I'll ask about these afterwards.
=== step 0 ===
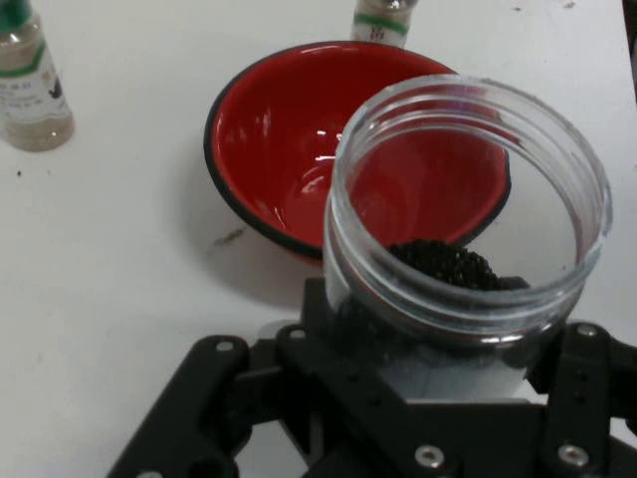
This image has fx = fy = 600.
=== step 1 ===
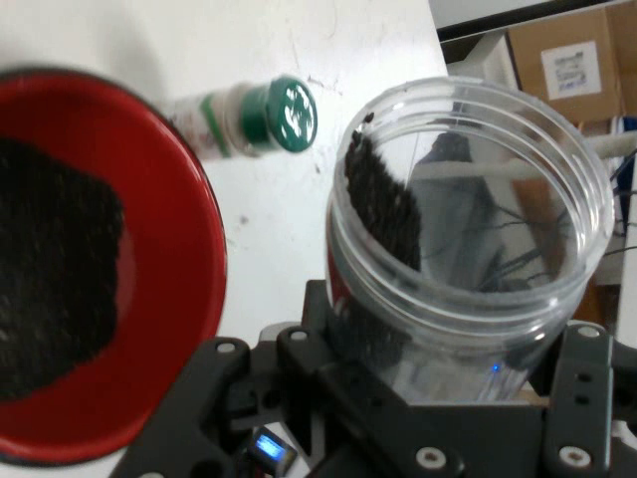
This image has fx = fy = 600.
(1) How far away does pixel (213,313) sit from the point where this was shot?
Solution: 30.4cm
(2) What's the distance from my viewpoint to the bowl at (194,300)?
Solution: 30.8cm
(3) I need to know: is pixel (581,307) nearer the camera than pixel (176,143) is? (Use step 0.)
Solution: Yes
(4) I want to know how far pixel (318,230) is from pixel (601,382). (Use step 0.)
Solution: 23.0cm
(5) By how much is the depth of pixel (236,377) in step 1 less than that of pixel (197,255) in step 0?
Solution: 19.0cm
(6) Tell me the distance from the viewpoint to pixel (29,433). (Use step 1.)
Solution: 23.0cm
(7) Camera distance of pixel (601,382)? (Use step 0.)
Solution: 11.8cm
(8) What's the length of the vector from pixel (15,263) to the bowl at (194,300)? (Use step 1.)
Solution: 8.3cm
